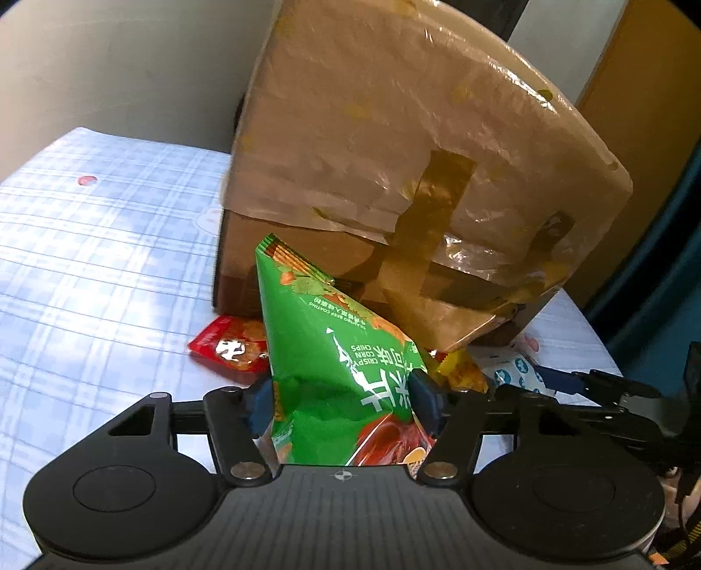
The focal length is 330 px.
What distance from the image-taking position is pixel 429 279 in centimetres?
20.6

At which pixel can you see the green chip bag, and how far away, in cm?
(333, 364), 11.3 cm

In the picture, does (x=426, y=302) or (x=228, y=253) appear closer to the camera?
(x=228, y=253)

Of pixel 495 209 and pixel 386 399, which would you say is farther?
pixel 495 209

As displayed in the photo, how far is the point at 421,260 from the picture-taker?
0.644 feet

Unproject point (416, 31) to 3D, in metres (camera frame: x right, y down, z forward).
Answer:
(0.029, -0.111, 0.105)

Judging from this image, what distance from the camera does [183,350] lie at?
18.5 cm

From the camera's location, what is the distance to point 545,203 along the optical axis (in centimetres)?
17.5

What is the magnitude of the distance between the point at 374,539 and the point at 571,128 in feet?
0.677

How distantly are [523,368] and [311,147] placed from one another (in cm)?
29.1

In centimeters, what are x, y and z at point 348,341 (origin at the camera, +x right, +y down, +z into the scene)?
(0.0, 1.9, 12.1)

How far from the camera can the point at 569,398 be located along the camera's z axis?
289 millimetres

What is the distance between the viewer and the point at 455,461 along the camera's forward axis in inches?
2.37

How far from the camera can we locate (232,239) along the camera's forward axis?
0.571 feet

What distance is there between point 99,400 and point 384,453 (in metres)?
0.157

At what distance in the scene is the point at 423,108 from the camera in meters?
0.133

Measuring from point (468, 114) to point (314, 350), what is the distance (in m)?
0.130

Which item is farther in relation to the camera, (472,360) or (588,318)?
(588,318)
